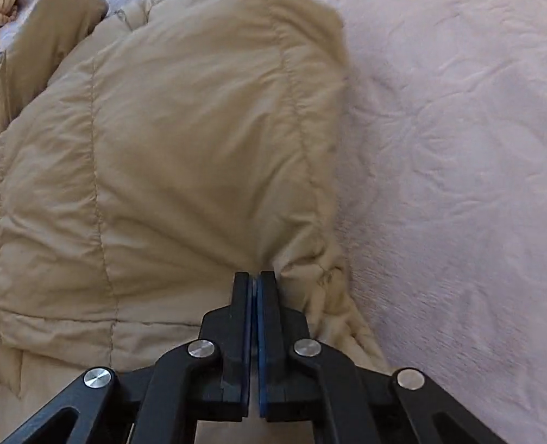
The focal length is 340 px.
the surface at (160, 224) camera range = 11 centimeters
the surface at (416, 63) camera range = 13 centimeters
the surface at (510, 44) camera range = 11 centimeters
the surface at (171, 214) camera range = 11 centimeters
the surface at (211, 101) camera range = 11 centimeters
